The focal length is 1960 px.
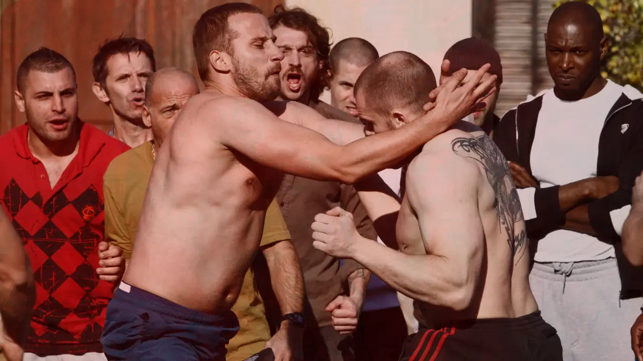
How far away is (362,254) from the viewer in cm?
691

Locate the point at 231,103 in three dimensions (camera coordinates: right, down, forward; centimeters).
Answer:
(-34, -29, 735)

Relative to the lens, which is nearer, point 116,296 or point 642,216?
point 116,296

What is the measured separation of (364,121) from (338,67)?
4.06 meters

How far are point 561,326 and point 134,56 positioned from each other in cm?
341

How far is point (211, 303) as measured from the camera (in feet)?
24.9

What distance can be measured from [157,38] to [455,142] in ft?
25.3

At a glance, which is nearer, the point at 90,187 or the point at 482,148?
the point at 482,148

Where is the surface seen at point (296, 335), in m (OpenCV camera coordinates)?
(-0.11, 0.69, 8.70)

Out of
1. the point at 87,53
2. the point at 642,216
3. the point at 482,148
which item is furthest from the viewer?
the point at 87,53

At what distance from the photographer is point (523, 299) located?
7.24 metres

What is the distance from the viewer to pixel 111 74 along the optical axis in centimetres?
1188

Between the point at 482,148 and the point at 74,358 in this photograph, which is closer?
the point at 482,148

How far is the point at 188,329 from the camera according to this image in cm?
741

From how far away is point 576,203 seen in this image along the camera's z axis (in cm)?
971

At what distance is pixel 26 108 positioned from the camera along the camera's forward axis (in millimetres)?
10805

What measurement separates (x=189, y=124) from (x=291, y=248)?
1.79 m

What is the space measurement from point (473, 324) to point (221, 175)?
3.80 ft

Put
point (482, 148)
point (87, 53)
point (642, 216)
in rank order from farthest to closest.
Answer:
point (87, 53) → point (642, 216) → point (482, 148)

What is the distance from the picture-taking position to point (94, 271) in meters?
9.90

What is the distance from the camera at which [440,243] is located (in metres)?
6.63

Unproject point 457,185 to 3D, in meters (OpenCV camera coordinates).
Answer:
(0.47, 0.02, 6.71)

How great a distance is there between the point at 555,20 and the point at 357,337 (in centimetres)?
202
